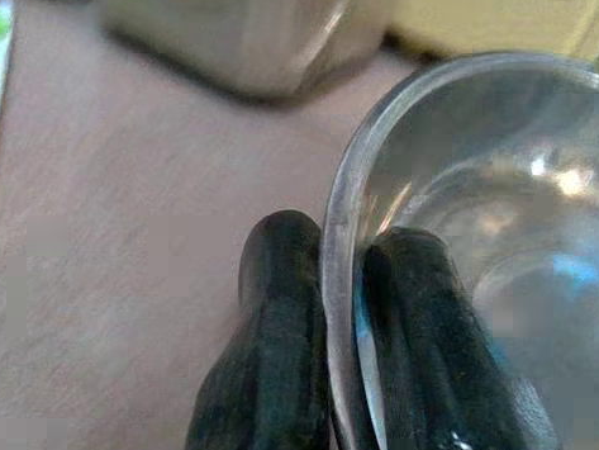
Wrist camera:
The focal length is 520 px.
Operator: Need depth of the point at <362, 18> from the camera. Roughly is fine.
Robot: 8 in
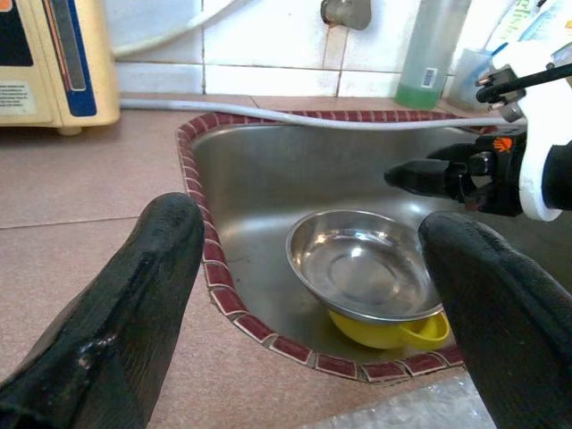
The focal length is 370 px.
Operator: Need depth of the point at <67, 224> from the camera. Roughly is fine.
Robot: 8 in
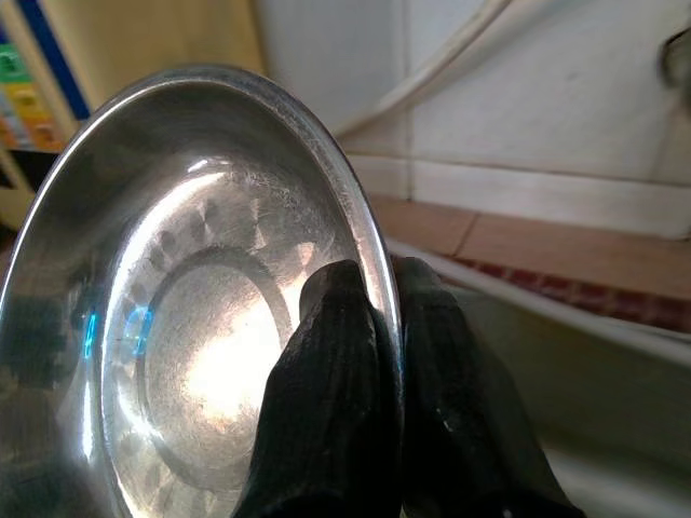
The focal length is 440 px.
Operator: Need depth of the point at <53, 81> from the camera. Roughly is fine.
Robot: 9 in
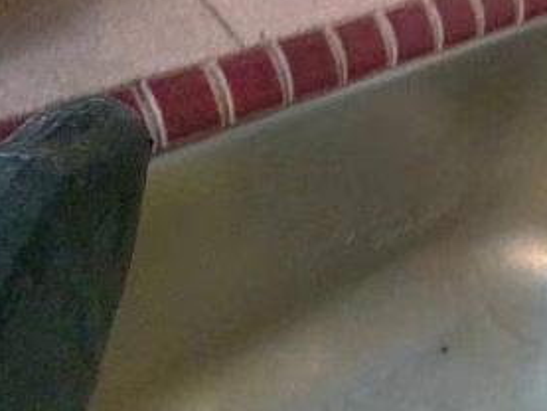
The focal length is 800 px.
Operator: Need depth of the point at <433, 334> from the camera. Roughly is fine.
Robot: 13 in
